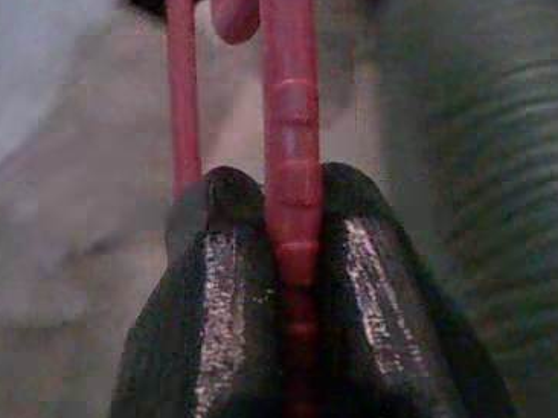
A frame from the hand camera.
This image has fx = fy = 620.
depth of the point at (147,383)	6 centimetres.
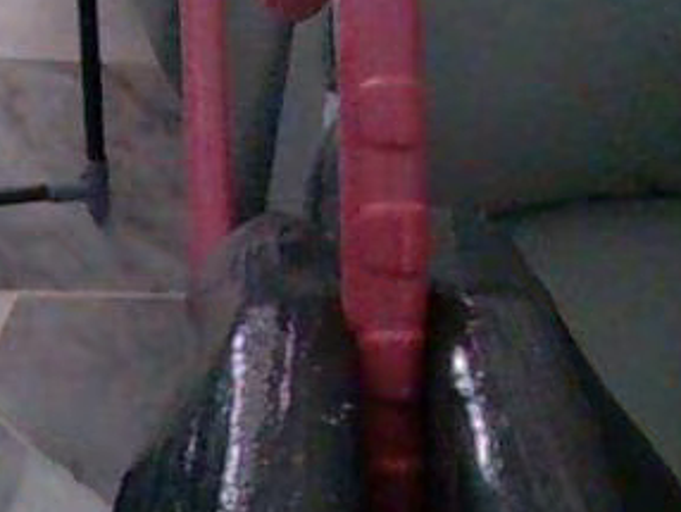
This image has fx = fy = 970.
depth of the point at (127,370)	85 centimetres.
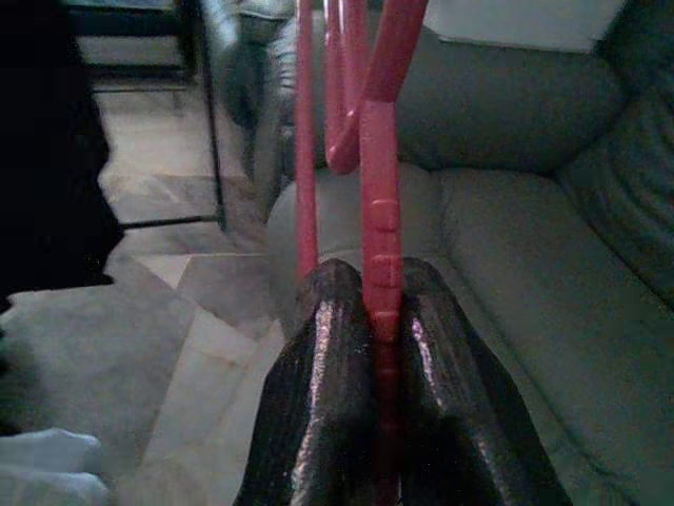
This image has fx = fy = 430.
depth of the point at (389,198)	8 centimetres.
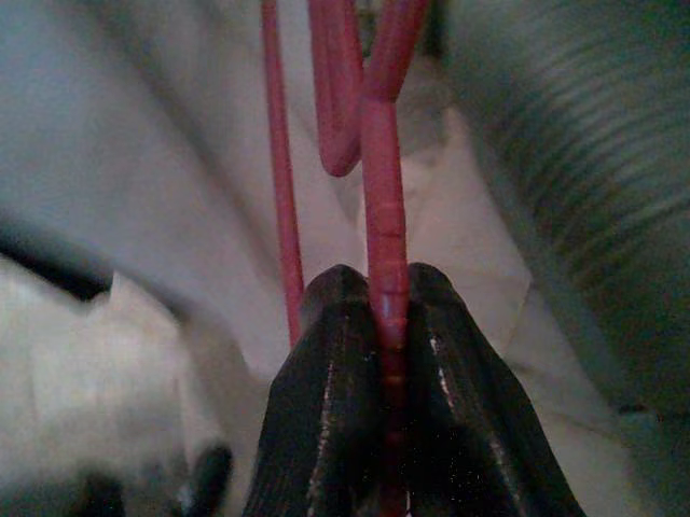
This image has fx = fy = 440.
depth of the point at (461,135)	89 centimetres.
